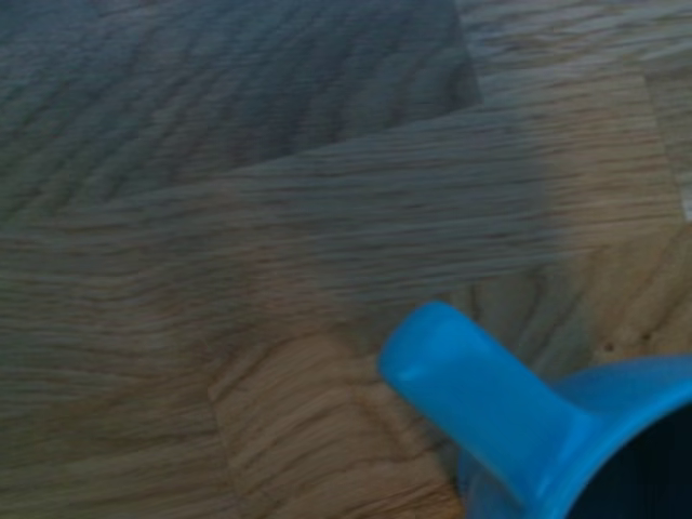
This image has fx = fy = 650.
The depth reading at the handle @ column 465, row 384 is 0.097 m.
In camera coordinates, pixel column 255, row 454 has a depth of 0.185 m.
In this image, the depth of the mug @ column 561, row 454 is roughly 0.094 m.
